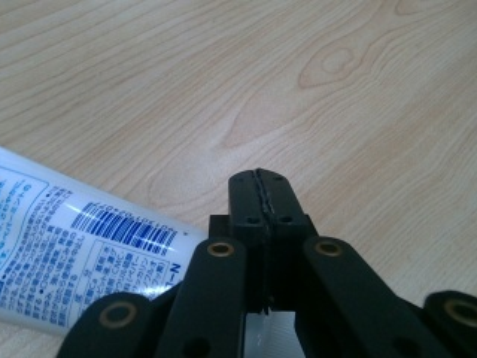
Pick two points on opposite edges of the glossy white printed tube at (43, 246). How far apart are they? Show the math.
Physical size ≈ 5.2 cm
Edges: (11, 321), (72, 180)
Apparent size = √((72 − 11)² + (321 − 180)²) = 154 px
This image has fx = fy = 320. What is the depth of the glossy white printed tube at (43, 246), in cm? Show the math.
Depth = focal length × physical size ÷ apparent size = 320 × 5.2 ÷ 154 = 10.8 cm
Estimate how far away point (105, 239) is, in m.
0.12
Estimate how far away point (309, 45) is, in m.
0.18
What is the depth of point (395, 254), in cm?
14.4
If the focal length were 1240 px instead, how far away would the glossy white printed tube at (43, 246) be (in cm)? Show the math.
Depth = focal length × physical size ÷ apparent size = 1240 × 5.2 ÷ 154 = 41.9 cm
